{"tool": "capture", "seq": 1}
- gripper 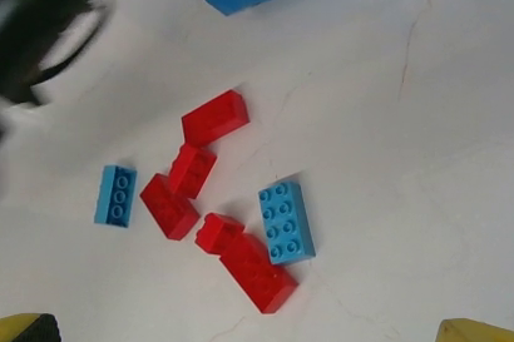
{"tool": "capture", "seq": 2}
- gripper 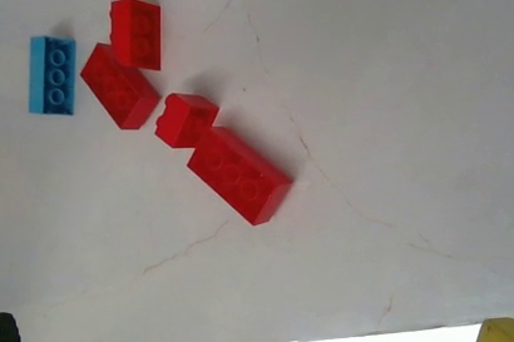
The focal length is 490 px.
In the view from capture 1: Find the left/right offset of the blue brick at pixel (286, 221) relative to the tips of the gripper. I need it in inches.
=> Right: 1.4 in
